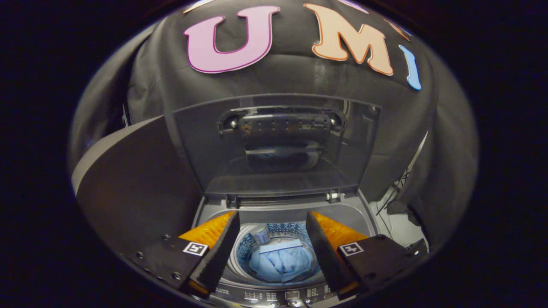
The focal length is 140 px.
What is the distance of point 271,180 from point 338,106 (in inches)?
7.36

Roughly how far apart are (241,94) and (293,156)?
266 mm

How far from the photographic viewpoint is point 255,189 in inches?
10.77

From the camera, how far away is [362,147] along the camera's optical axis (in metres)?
0.218

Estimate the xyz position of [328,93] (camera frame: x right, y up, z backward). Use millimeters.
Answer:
(142, 213, -332)

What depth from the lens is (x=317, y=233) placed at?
0.104m

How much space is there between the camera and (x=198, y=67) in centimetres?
26.8

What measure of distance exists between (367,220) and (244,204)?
0.258 m

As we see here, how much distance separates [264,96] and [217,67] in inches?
10.71

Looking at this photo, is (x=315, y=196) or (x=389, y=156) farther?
(x=389, y=156)

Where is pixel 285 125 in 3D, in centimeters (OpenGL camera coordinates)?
(1.2, 5.4, -18.7)

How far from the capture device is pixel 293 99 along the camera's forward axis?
16.8cm

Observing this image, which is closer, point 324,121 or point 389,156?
point 324,121

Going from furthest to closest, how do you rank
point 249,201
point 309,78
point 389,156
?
point 389,156
point 309,78
point 249,201

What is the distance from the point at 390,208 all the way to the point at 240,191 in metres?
1.016

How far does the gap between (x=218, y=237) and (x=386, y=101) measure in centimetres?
58.0

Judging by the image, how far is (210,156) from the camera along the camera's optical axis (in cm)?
21.9

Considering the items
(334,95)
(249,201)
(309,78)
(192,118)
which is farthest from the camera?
(334,95)

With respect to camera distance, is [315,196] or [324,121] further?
[315,196]

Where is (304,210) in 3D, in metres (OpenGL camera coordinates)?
(0.054, -0.115, -0.259)

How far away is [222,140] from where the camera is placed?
20.2cm

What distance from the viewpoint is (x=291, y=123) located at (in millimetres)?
186

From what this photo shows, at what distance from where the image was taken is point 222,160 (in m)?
0.226
